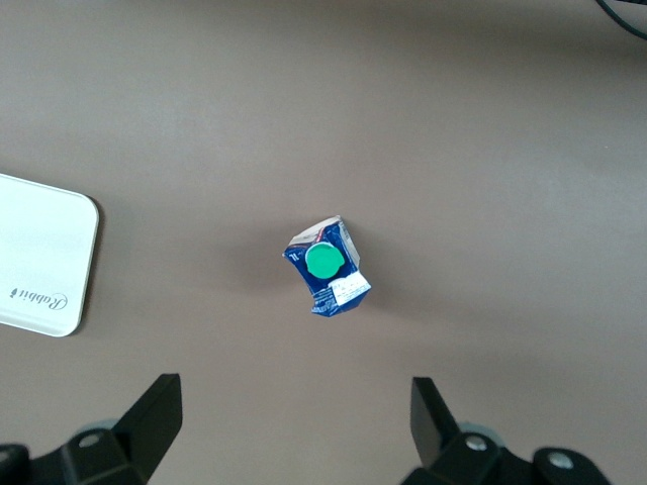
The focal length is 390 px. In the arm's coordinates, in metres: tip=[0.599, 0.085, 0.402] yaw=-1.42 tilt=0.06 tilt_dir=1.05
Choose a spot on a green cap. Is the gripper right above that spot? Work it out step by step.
Green cap: at (325, 260)
Spot straight below the gripper: (323, 288)
Error right in the picture ≈ 0.001 m
Error up in the picture ≈ 0.028 m
Picture right, in the arm's axes = (cos(yaw), sin(yaw)) = (cos(-1.42), sin(-1.42)) = (0.150, -0.989)
Picture up, in the arm's axes = (-sin(yaw), cos(yaw)) = (0.989, 0.150)
Move = error right × picture right + error up × picture up = 0.001 × (0.150, -0.989) + 0.028 × (0.989, 0.150) = (0.028, 0.003) m
New position = tip + move = (0.599, 0.085) + (0.028, 0.003) = (0.627, 0.088) m
Distance to move = √(0.028² + 0.003²) = 0.028 m
Lined up (within 0.02 m)? 0.028 ≥ 0.02, so no
